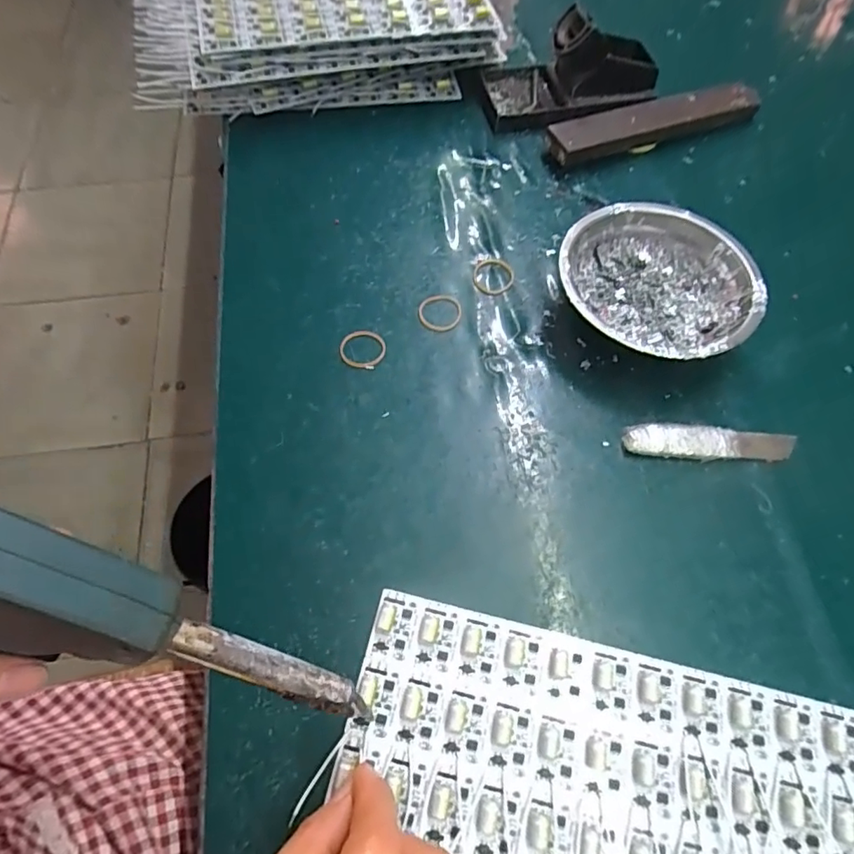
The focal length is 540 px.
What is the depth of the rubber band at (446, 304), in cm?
37.4
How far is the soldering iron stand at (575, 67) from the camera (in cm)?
47.0
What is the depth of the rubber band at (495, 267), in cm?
39.3
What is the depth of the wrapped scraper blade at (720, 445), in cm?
33.2
